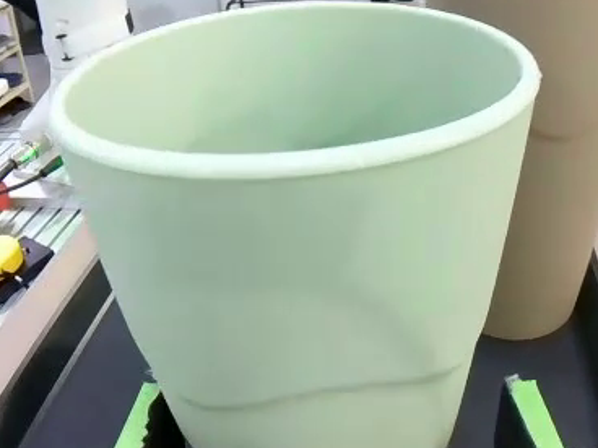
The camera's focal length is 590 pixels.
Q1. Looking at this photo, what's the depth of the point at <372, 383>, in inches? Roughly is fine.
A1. 4 inches.

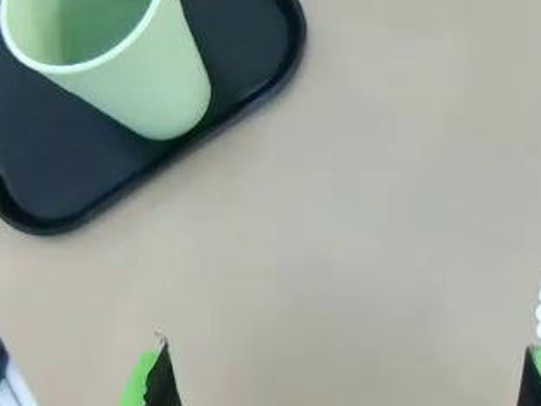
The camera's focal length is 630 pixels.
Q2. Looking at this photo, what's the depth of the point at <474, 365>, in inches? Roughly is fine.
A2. 15 inches.

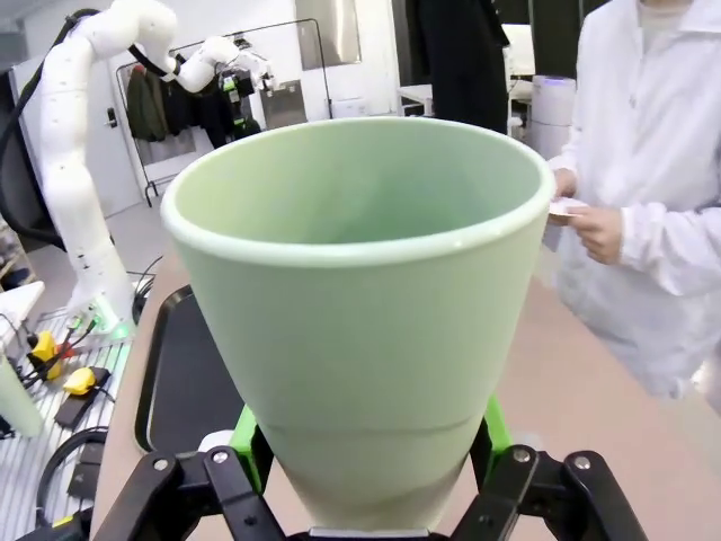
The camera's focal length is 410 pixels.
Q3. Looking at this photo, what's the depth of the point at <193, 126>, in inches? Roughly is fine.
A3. 133 inches.

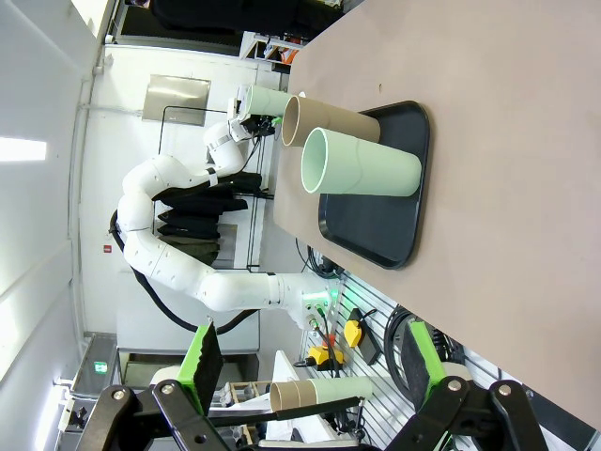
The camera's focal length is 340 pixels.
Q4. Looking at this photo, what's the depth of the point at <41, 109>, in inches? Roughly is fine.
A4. 88 inches.

